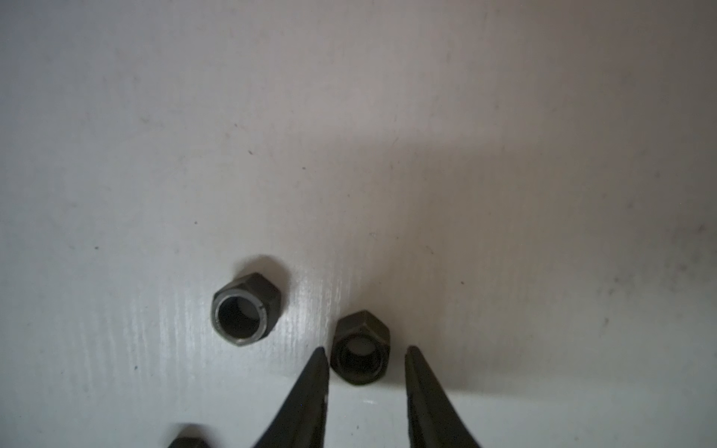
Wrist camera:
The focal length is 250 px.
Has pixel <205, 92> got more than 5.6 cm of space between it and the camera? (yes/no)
Yes
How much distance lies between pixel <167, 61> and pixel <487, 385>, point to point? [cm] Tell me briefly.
A straight line from pixel <167, 61> to pixel <487, 385> would be 16.6 cm long.
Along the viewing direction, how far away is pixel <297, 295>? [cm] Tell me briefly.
The camera sees pixel <297, 295> at a depth of 10.0 cm.
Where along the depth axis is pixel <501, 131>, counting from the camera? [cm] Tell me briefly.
In this image, the depth of pixel <501, 131> is roughly 8.9 cm.
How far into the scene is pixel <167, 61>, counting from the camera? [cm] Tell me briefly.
From where the picture was taken, pixel <167, 61> is about 8.6 cm away.
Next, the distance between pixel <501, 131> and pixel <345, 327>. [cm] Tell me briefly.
Pixel <345, 327> lies at a distance from pixel <501, 131> of about 8.7 cm.
